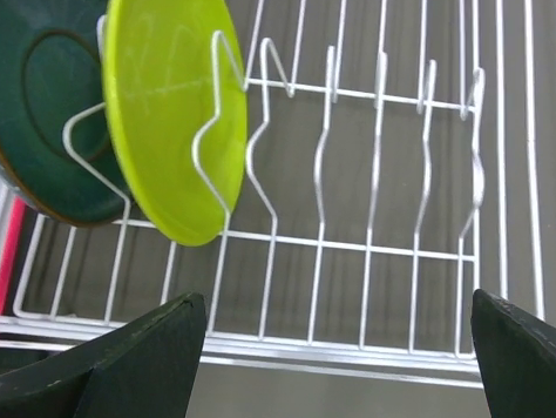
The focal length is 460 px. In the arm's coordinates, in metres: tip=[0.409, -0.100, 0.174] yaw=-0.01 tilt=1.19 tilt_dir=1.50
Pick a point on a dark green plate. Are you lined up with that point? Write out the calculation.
Dark green plate: at (21, 89)
Going straight down, the gripper lands at: (304, 347)
Error right in the picture ≈ -0.146 m
Error up in the picture ≈ 0.109 m
Picture right, in the arm's axes = (cos(yaw), sin(yaw)) = (cos(-0.01), sin(-0.01)) = (1.000, -0.010)
Picture up, in the arm's axes = (-sin(yaw), cos(yaw)) = (0.010, 1.000)
Move = error right × picture right + error up × picture up = -0.146 × (1.000, -0.010) + 0.109 × (0.010, 1.000) = (-0.145, 0.110) m
New position = tip + move = (0.409, -0.100) + (-0.145, 0.110) = (0.264, 0.010) m
Length of the move = √((-0.145)² + 0.110²) = 0.182 m
Lined up (within 0.02 m)? 0.182 ≥ 0.02, so no
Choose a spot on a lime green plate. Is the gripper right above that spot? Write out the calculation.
Lime green plate: at (169, 89)
Going straight down, the gripper lands at: (304, 347)
Error right in the picture ≈ -0.077 m
Error up in the picture ≈ 0.115 m
Picture right, in the arm's axes = (cos(yaw), sin(yaw)) = (cos(-0.01), sin(-0.01)) = (1.000, -0.010)
Picture up, in the arm's axes = (-sin(yaw), cos(yaw)) = (0.010, 1.000)
Move = error right × picture right + error up × picture up = -0.077 × (1.000, -0.010) + 0.115 × (0.010, 1.000) = (-0.076, 0.116) m
New position = tip + move = (0.409, -0.100) + (-0.076, 0.116) = (0.333, 0.016) m
Length of the move = √((-0.076)² + 0.116²) = 0.139 m
Lined up (within 0.02 m)? 0.139 ≥ 0.02, so no
